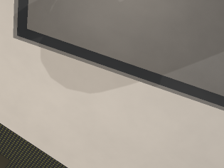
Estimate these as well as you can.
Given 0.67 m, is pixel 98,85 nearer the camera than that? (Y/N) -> Y.
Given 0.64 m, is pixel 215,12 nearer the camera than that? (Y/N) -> Y.
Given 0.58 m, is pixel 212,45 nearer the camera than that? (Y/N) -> Y.
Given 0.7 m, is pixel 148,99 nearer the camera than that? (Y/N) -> Y.
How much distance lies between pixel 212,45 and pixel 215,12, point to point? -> 3.6 cm.
